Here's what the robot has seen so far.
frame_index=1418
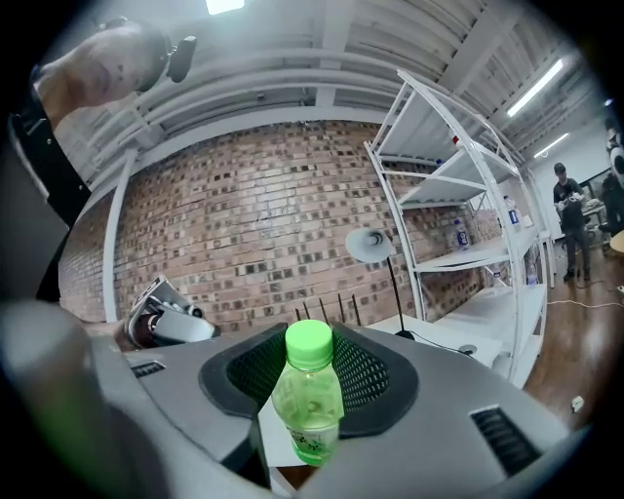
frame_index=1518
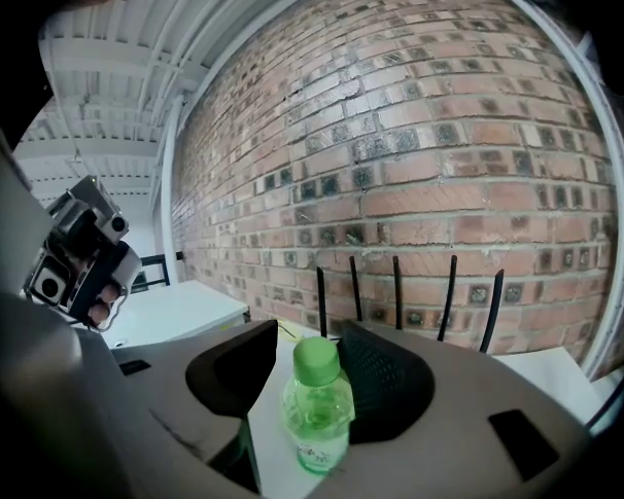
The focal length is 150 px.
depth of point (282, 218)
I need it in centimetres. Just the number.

47.1

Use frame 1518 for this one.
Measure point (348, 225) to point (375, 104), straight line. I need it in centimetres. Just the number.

30.1

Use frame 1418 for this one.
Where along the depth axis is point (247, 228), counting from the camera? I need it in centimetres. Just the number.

86.4

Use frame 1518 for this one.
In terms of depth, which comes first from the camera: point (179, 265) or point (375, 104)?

point (375, 104)

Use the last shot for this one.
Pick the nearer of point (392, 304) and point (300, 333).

point (392, 304)

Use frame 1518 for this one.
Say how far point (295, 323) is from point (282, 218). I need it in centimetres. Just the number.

35.6

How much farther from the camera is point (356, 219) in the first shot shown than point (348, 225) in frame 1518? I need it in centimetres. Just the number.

57.0

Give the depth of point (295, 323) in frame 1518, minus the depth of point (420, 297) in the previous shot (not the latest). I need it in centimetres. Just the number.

-28.5

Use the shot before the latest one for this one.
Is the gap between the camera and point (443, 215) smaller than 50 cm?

No

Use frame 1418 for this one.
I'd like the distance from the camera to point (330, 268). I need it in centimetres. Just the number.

85.5

